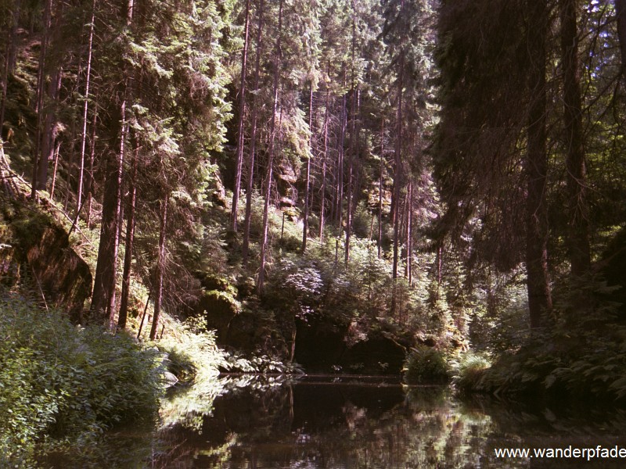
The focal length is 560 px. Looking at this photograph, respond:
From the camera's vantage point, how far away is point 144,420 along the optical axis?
8.43 m

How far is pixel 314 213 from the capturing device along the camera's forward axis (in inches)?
1783

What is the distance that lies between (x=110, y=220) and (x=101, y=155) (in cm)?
177

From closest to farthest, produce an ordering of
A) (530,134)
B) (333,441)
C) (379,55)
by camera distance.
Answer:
1. (333,441)
2. (530,134)
3. (379,55)

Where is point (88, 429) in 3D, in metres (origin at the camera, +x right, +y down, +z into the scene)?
(-2.84, 2.47, 7.11)

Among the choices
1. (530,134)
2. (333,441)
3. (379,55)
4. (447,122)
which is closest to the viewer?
(333,441)

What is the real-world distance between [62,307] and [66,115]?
426 centimetres

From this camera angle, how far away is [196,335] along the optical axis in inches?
814

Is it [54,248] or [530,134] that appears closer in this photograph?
[530,134]

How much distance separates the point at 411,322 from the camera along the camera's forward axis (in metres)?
26.7

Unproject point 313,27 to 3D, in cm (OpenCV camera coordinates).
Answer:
(2, -1110, 3014)

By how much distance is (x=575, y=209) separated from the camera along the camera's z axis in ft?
26.0

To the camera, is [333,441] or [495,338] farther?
[495,338]

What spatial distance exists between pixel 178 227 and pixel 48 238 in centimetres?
428

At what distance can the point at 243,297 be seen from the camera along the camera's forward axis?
25342 mm

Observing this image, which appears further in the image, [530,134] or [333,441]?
[530,134]

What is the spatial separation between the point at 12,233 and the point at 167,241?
21.1 ft

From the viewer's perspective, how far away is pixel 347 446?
6.44 metres

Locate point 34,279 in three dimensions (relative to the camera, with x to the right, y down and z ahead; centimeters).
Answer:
(-579, 94, 1166)

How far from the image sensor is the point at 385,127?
45033 millimetres

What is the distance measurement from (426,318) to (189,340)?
1201cm

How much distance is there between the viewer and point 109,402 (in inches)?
320

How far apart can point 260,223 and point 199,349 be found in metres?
14.8
